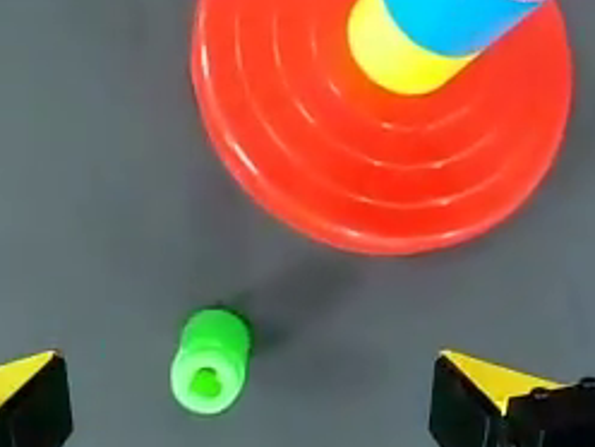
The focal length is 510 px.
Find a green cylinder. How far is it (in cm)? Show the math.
Location: (212, 356)
Endpoints: (173, 353), (248, 369)
Span in pixels = √((248 - 173)² + (369 - 353)²) = 77 px
Actual span ≈ 2.5 cm
Depth = focal length · actual span / span in pixels = 510 · 2.5 / 77 = 16.6 cm
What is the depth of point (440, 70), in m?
0.161
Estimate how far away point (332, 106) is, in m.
0.187
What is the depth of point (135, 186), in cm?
20.9
